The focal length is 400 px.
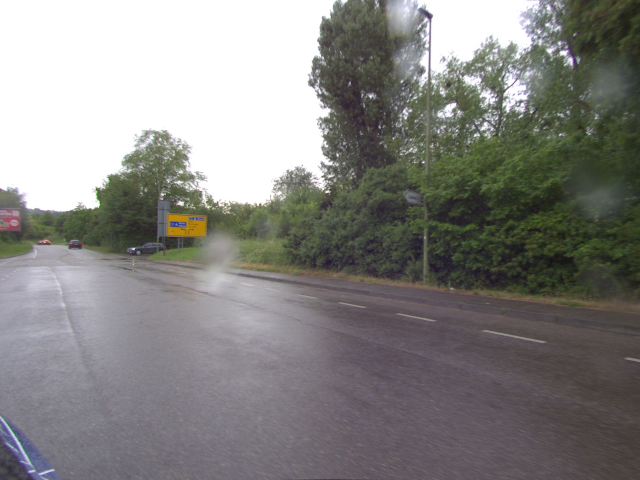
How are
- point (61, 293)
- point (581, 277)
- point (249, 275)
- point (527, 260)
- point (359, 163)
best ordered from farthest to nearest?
1. point (359, 163)
2. point (249, 275)
3. point (61, 293)
4. point (527, 260)
5. point (581, 277)

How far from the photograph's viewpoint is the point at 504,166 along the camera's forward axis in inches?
464

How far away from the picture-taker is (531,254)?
9539 millimetres

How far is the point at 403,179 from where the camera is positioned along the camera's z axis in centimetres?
1594

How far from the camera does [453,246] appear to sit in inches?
453

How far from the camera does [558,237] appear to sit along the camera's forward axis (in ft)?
30.8

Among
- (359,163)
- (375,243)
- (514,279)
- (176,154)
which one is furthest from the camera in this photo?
(176,154)

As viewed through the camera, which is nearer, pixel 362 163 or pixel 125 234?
pixel 362 163

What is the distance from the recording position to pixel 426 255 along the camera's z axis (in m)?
12.2

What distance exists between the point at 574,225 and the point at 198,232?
33.3 meters

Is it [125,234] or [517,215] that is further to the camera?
[125,234]

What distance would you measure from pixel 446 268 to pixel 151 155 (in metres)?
54.7

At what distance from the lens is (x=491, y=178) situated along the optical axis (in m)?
10.9

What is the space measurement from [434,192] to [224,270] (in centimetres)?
1335

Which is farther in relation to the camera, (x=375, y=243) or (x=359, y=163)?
(x=359, y=163)

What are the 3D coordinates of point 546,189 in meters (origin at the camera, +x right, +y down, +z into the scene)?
(5.67, -1.22, 9.84)

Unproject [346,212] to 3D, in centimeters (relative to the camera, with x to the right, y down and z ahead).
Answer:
(114, -113, 1699)

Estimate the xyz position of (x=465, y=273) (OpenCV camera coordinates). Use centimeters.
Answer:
(418, 94, 1139)

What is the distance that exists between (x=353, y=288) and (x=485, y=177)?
4.83 metres

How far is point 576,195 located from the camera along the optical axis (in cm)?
1135

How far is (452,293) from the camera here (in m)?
10.00

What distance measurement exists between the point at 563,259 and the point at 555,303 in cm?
202

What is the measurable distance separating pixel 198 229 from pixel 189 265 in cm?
1127
